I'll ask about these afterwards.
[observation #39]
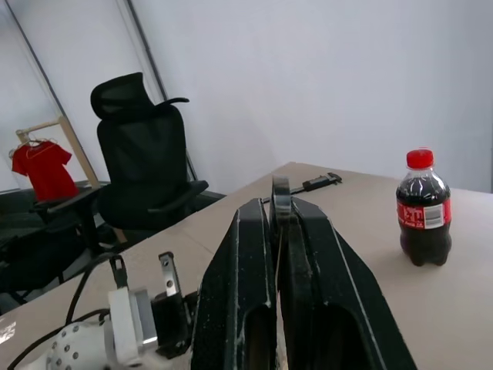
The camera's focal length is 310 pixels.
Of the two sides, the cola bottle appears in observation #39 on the right.
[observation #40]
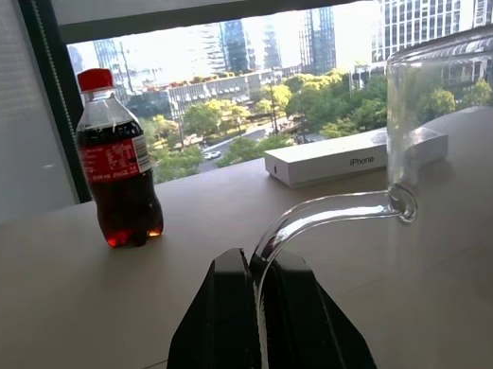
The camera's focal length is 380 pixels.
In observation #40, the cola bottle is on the left.
